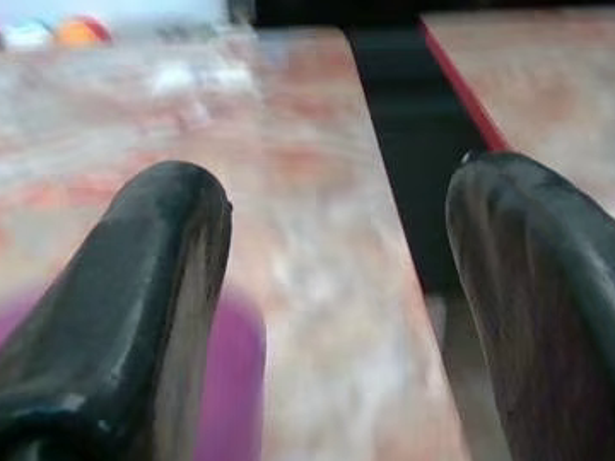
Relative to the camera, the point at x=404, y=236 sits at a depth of 0.365m.
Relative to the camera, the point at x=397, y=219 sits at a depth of 0.382m.
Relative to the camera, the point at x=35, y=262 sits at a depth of 0.357m.
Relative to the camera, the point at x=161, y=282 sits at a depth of 0.064m.
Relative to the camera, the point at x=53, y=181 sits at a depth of 0.459m.
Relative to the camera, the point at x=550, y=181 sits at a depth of 0.082m.
